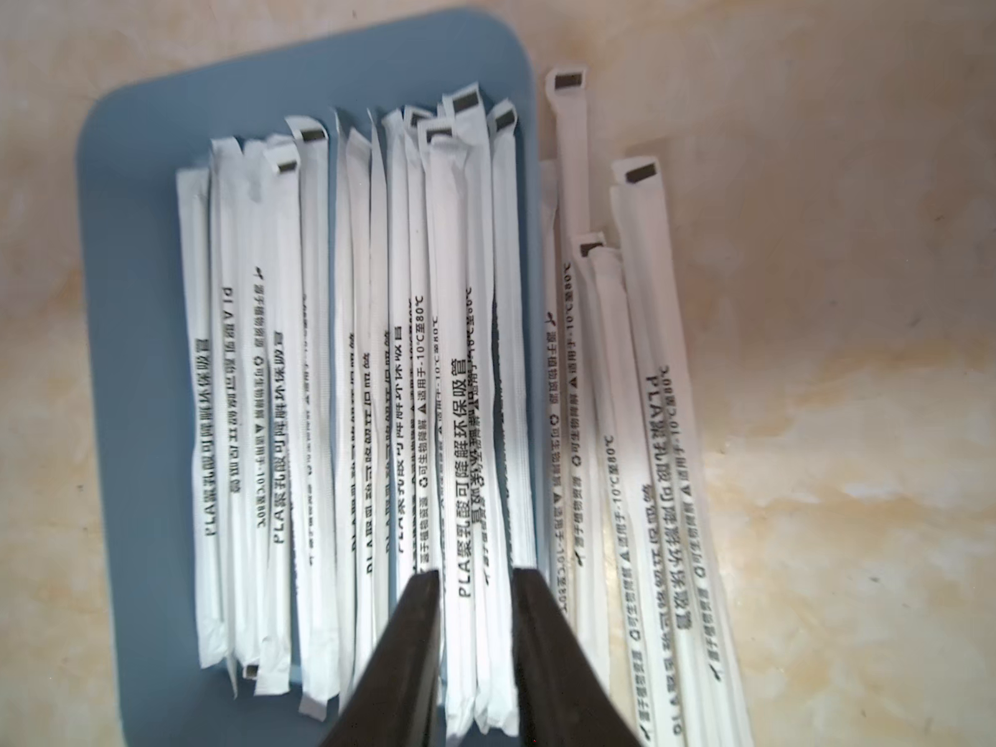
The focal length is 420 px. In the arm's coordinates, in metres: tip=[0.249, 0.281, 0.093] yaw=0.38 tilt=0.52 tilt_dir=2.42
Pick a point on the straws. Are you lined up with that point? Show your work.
Straws: at (321, 387)
Where the gripper would land: (514, 506)
Error right in the picture ~ -0.085 m
Error up in the picture ~ 0.044 m
Picture right, in the arm's axes = (cos(yaw), sin(yaw)) = (cos(0.38), sin(0.38)) = (0.929, 0.371)
Picture up, in the arm's axes = (-sin(yaw), cos(yaw)) = (-0.371, 0.929)
Move = error right * picture right + error up * picture up = -0.085 * (0.929, 0.371) + 0.044 * (-0.371, 0.929) = (-0.095, 0.009) m
Goal = tip + move = (0.249, 0.281) + (-0.095, 0.009) = (0.154, 0.290) m
Length of the move = sqrt((-0.095)**2 + 0.009**2) = 0.095 m
Lined up (within 0.02 m)? 0.095 >= 0.02, so no
